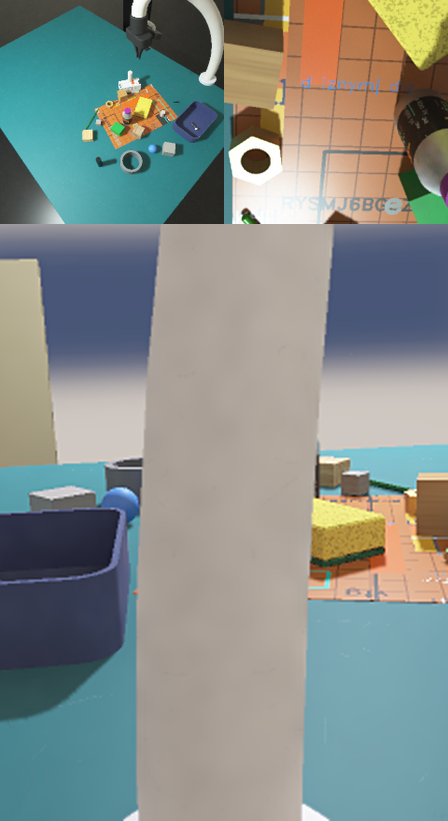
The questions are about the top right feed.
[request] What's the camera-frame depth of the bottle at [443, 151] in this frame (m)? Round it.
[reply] Approximately 0.33 metres.
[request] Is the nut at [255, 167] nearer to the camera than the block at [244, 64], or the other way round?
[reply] The block.
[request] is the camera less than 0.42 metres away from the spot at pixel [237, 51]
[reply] Yes.
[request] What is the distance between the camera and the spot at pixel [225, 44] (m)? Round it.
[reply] Approximately 0.32 metres.
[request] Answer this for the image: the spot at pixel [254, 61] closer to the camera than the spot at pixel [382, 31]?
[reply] Yes.
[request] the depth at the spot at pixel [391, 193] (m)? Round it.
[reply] Approximately 0.44 metres.
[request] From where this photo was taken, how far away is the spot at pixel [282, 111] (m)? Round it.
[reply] Approximately 0.40 metres.
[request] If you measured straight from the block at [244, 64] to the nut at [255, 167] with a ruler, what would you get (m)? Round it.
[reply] Approximately 0.11 metres.
